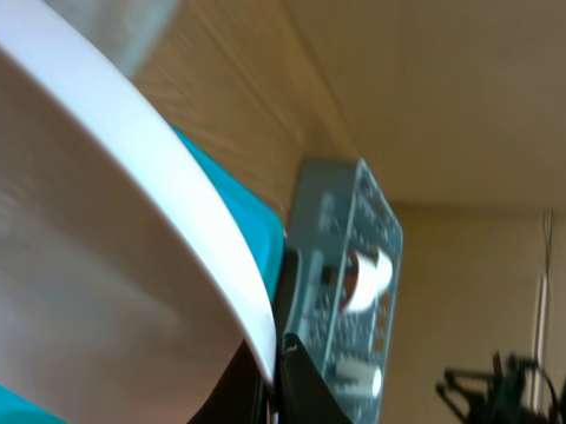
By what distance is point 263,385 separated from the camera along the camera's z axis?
2.78 inches

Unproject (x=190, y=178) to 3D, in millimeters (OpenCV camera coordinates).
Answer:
(-17, -6, 70)

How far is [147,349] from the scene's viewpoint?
0.133 meters

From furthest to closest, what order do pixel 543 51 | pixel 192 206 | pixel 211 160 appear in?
1. pixel 543 51
2. pixel 211 160
3. pixel 192 206

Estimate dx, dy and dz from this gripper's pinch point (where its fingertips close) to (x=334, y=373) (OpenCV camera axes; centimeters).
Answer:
(11.4, 31.7, 73.3)

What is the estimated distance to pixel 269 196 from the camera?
1.885ft

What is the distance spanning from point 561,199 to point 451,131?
0.436 meters

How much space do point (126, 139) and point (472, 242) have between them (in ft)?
4.156

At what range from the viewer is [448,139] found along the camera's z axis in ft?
2.778

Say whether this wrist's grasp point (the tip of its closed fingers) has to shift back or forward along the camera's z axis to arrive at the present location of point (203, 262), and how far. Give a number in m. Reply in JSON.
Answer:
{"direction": "back", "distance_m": 0.030}

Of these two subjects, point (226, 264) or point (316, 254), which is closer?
point (226, 264)

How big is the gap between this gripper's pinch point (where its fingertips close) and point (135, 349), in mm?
67

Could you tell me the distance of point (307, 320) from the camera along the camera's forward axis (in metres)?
0.583

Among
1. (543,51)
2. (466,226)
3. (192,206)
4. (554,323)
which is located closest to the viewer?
(192,206)

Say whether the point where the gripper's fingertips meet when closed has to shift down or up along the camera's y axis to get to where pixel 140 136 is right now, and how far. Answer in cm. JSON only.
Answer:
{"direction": "up", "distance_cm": 4.7}

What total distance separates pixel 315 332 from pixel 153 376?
463 millimetres

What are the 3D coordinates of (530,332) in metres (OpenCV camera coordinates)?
(0.670, 0.328, 1.049)

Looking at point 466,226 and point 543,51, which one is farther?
point 466,226

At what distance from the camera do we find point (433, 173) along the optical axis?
1021 millimetres

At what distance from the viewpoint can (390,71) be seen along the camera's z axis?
67.5 cm

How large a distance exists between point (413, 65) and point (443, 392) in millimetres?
559

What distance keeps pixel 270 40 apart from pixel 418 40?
233mm

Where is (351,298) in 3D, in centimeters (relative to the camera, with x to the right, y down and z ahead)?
(11.8, 14.9, 66.0)

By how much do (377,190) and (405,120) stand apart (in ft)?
0.611

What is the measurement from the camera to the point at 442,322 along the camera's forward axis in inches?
44.70

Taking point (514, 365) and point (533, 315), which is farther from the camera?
point (533, 315)

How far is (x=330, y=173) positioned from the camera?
0.640 metres
